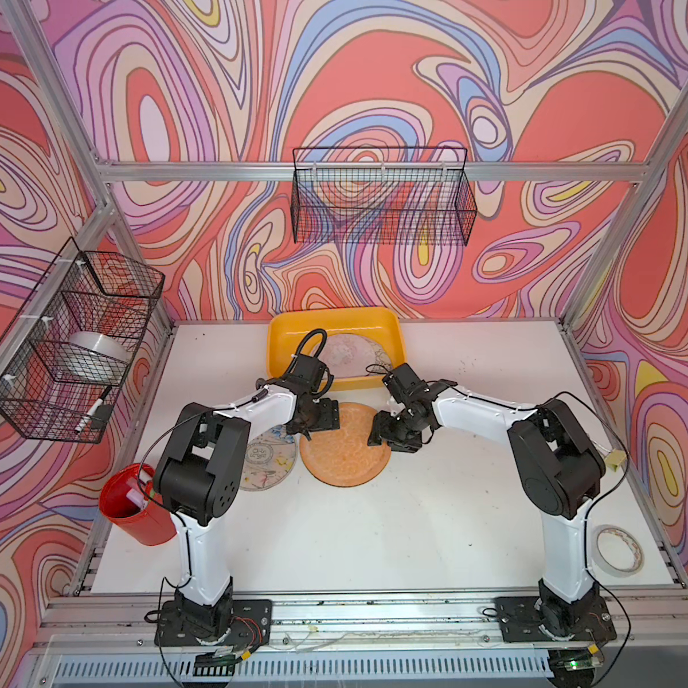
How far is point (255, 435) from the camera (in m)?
0.631
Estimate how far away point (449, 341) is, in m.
1.191
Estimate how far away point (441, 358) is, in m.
1.153
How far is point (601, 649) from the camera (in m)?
0.719
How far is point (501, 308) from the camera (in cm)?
124.8
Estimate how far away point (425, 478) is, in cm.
93.0
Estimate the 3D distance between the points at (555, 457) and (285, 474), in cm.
57.0
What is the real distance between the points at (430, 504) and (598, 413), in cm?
52.2
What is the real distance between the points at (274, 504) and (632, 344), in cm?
90.3
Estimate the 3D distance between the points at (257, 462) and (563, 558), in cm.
62.4
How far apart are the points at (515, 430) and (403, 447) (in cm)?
36.3
